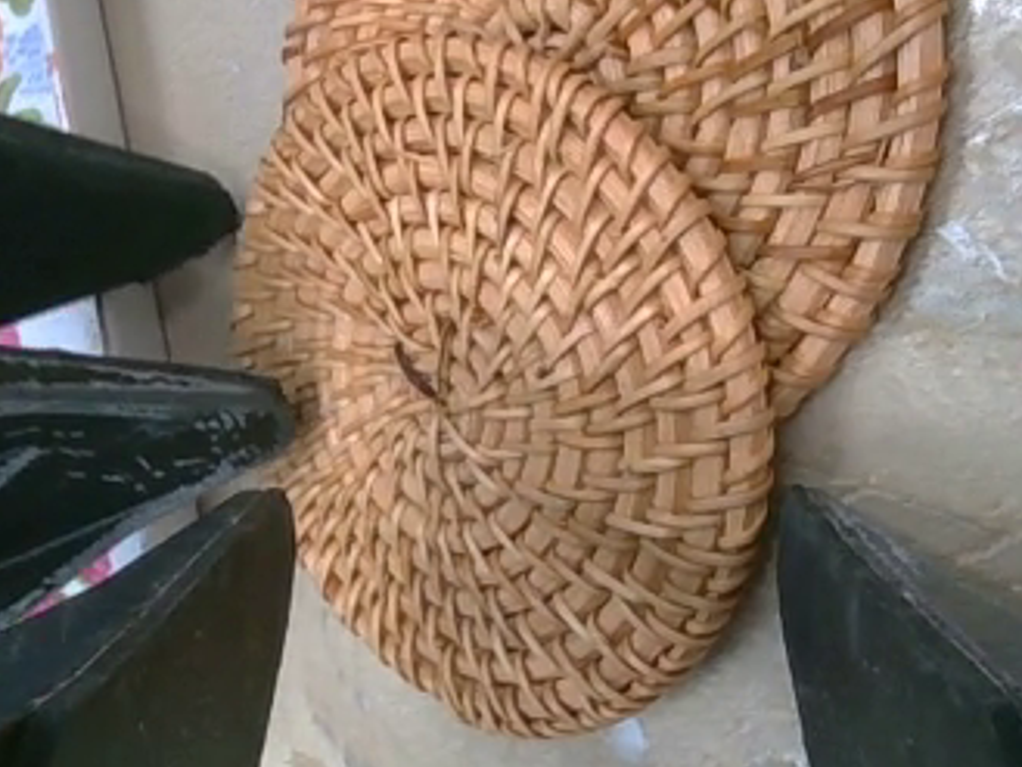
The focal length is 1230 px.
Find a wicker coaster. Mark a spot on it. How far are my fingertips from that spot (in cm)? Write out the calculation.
Where the fingertips would meet: pixel (532, 511), depth ~ 14.9 cm
Wicker coaster: pixel (495, 296), depth ~ 16.3 cm
Ahead = object depth - fingertip depth = 16.3 - 14.9 = 1.4 cm
Right of the fingertips ~ -0.5 cm
Down from the fingertips ~ -2.7 cm
Straight-line distance = sqrt(ahead**2 + right**2 + down**2) = sqrt(1.4**2 + (-0.5)**2 + (-2.7)**2) = 3.1 cm
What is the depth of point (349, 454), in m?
0.187
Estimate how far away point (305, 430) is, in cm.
19.3
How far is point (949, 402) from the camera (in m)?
0.138
